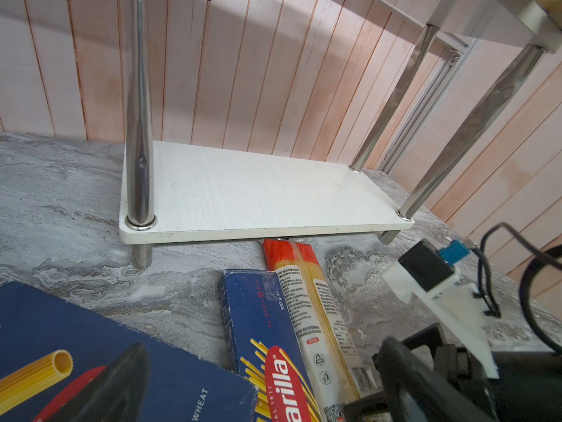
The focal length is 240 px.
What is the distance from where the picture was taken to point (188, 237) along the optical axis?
261 millimetres

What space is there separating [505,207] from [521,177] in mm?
78

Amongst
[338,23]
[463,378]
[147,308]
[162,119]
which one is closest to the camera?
[463,378]

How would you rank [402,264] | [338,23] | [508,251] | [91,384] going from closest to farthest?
[91,384], [402,264], [338,23], [508,251]

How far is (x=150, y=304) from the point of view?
246 millimetres

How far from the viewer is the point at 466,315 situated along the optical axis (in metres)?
0.195

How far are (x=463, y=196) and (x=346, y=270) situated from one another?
570mm

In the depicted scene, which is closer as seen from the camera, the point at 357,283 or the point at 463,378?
the point at 463,378

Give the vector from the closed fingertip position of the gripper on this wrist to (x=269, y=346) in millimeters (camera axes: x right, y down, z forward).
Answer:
(-4, 66, 127)

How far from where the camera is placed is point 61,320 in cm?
15.1

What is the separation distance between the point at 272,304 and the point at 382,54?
682mm

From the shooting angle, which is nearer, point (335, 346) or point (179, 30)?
point (335, 346)

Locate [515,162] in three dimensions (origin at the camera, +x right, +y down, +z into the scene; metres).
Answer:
(0.600, -0.116, 0.661)

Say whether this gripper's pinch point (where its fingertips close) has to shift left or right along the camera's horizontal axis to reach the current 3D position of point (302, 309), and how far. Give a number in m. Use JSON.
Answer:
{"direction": "right", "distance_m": 0.032}

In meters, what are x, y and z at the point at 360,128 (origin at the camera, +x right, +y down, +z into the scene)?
(0.248, -0.242, 0.779)

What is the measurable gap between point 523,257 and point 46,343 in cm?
91.9

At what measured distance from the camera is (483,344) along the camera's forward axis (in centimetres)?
18.7

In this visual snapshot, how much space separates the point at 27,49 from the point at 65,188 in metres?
0.226

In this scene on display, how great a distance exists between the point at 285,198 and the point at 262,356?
221 mm

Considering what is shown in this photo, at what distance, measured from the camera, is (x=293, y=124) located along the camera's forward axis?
65.1cm

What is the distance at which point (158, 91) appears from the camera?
460 millimetres

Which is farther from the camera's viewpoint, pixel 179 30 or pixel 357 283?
pixel 179 30

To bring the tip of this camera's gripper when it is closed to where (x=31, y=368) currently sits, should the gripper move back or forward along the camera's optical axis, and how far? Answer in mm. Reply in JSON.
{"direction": "forward", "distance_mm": 37}

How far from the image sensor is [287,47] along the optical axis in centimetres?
53.0

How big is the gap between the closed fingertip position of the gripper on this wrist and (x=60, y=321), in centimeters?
15.8

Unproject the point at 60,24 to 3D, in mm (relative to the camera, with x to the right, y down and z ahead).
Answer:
(-344, -271, 349)

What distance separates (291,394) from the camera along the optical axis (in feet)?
0.642
